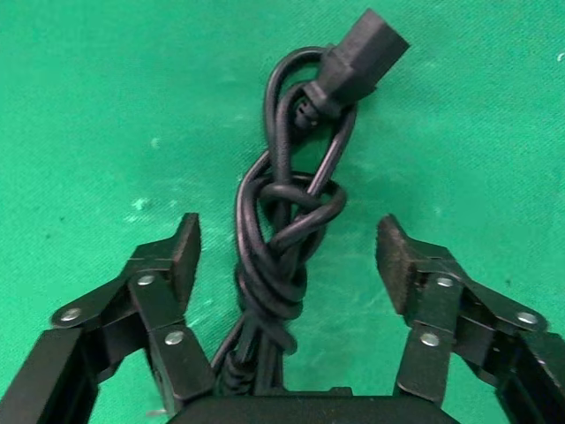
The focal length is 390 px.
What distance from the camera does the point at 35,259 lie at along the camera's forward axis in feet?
0.615

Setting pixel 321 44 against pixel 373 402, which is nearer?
pixel 373 402

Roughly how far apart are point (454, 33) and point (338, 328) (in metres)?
0.148

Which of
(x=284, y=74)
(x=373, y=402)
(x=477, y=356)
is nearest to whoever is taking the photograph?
(x=373, y=402)

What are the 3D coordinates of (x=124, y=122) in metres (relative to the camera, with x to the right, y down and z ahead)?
(-0.074, -0.042, 0.177)

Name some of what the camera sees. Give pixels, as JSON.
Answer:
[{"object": "power cord", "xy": [285, 238]}]

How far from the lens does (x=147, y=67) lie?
17.4cm

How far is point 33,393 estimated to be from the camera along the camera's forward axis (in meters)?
0.078

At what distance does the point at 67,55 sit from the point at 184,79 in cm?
5.6

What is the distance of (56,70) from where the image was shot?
17.4 cm

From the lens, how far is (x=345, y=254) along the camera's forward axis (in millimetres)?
189

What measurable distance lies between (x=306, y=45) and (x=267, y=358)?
0.456ft

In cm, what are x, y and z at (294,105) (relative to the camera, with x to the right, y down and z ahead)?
(0.5, -4.4, 16.1)

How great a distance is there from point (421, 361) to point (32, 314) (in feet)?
0.633

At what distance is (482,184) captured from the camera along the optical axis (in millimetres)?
185

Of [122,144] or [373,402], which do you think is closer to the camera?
[373,402]

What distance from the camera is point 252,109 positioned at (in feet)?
0.580

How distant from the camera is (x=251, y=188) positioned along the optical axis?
16.3 cm
